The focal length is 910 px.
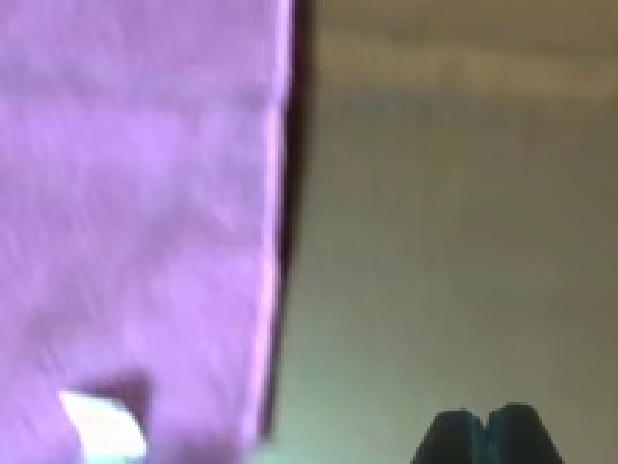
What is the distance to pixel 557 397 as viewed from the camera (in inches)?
11.33

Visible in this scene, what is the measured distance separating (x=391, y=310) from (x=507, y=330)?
0.04m

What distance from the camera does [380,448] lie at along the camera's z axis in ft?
0.99

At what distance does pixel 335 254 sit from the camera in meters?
0.30

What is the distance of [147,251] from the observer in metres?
0.32

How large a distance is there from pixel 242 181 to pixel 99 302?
0.205 ft

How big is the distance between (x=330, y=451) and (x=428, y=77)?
0.12 metres

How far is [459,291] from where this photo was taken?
29.5 centimetres

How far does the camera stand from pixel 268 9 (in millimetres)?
303

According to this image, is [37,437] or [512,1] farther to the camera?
[37,437]

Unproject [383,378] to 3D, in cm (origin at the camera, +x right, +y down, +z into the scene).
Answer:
(2.5, 4.7, 30.1)

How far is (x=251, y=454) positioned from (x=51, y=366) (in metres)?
0.07

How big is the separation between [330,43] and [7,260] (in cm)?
13.0

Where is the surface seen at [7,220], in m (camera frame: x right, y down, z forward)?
(-0.099, -0.005, 0.329)

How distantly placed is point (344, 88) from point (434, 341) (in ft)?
0.29

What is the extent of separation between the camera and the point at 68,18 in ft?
1.05

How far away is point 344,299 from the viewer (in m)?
0.30

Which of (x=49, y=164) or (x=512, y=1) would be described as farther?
(x=49, y=164)

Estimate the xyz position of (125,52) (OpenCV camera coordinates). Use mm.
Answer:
(-60, -61, 316)

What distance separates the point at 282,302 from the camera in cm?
30.9
